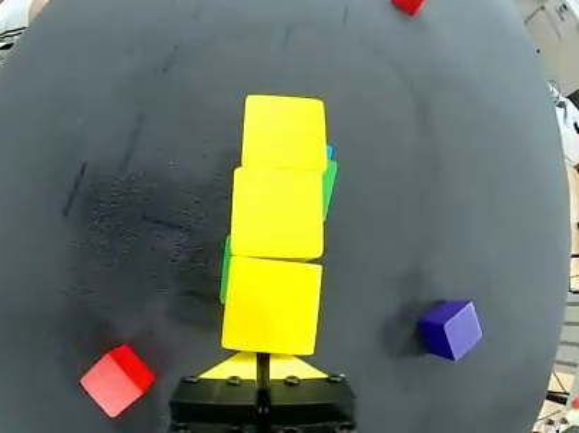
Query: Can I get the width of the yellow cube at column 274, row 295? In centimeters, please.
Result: approximately 2.8 cm
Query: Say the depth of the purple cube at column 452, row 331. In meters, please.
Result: approximately 0.159 m
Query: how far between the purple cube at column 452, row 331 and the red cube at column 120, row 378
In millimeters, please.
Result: approximately 205 mm
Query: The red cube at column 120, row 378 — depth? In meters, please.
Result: approximately 0.143 m
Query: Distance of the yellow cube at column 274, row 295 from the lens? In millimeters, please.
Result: approximately 91 mm
